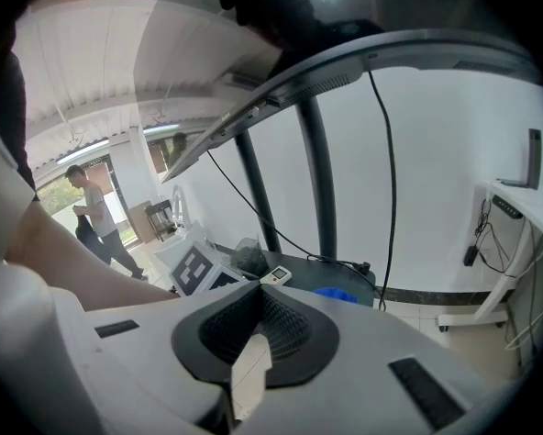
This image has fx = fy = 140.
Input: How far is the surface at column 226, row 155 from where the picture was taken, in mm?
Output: About 953mm
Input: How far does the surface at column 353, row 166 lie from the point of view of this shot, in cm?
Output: About 56.4cm
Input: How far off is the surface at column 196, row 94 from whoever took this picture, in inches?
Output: About 8.0in
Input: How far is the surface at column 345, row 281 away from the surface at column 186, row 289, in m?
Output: About 0.343m
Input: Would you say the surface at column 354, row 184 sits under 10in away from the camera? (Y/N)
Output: N
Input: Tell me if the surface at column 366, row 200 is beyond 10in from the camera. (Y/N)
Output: Y
